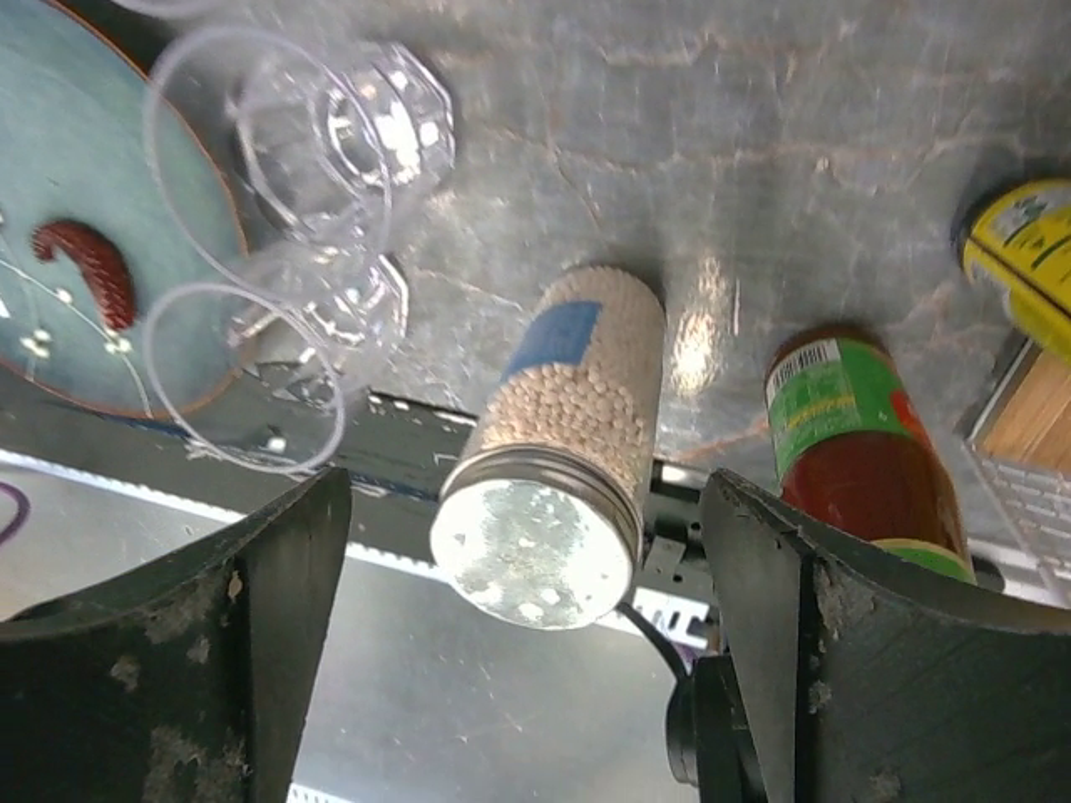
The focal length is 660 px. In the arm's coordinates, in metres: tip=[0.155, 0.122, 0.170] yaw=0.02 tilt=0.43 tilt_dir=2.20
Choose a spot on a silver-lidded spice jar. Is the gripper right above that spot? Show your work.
Silver-lidded spice jar: pixel (538, 531)
Spot straight below the gripper: (601, 296)
Gap right in the image ~ 0.001 m
Gap up in the image ~ -0.024 m
Image right, in the arm's axes = (cos(yaw), sin(yaw)) = (cos(0.02), sin(0.02)) = (1.000, 0.020)
Image up, in the arm's axes = (-sin(yaw), cos(yaw)) = (-0.020, 1.000)
Move = gap right * image right + gap up * image up = 0.001 * (1.000, 0.020) + (-0.024) * (-0.020, 1.000) = (0.001, -0.024) m
New position = tip + move = (0.155, 0.122) + (0.001, -0.024) = (0.156, 0.098) m
Length of the move = sqrt(0.001**2 + (-0.024)**2) = 0.024 m
Lined up (within 0.02 m)? 0.024 >= 0.02, so no
